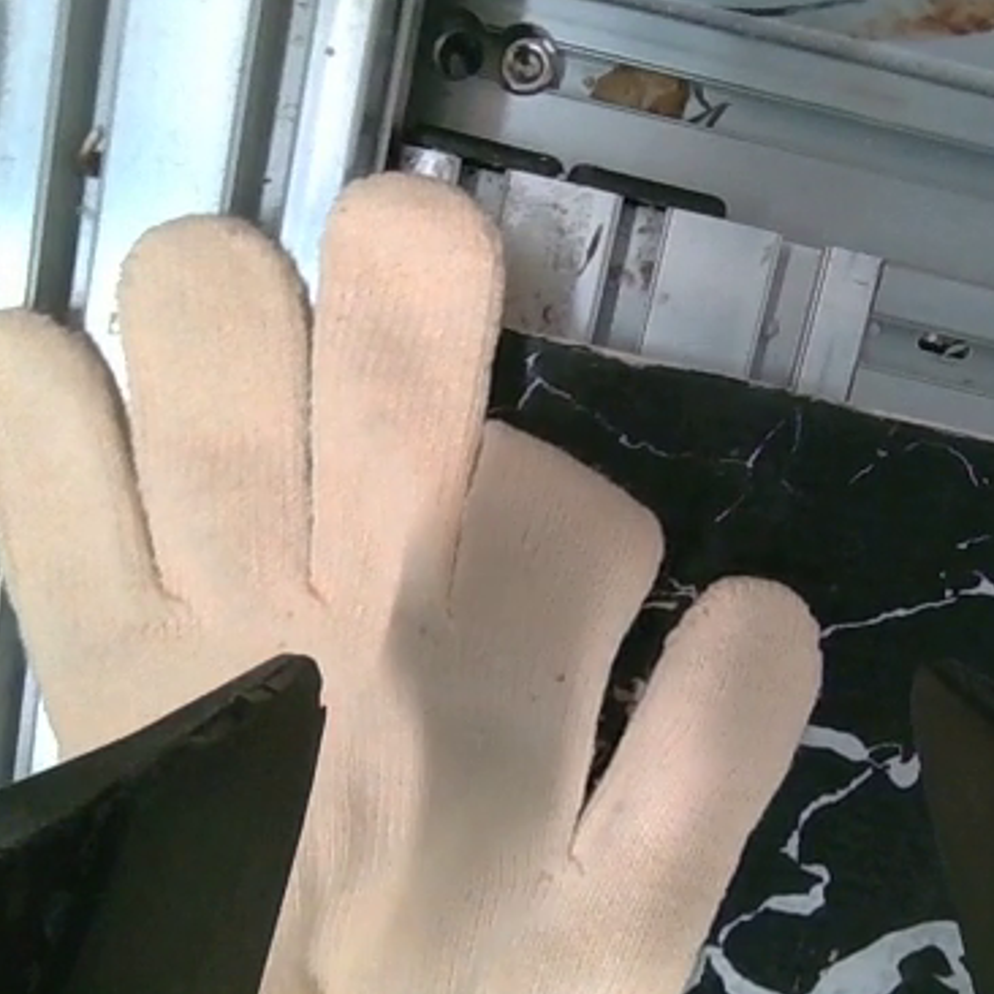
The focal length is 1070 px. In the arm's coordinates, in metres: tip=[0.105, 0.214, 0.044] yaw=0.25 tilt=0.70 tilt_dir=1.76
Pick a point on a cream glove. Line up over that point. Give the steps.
Cream glove: at (492, 927)
Where the gripper would land: (611, 646)
Offset right in the picture ≈ -0.020 m
Offset up in the picture ≈ -0.052 m
Picture right, in the arm's axes = (cos(yaw), sin(yaw)) = (cos(0.25), sin(0.25)) = (0.969, 0.247)
Picture up, in the arm's axes = (-sin(yaw), cos(yaw)) = (-0.247, 0.969)
Move = offset right * picture right + offset up * picture up = -0.020 * (0.969, 0.247) + (-0.052) * (-0.247, 0.969) = (-0.007, -0.055) m
Goal = tip + move = (0.105, 0.214) + (-0.007, -0.055) = (0.098, 0.159) m
Distance to move = sqrt((-0.007)^2 + (-0.055)^2) = 0.055 m
Lined up already (within 0.02 m)? 0.055 >= 0.02, so no
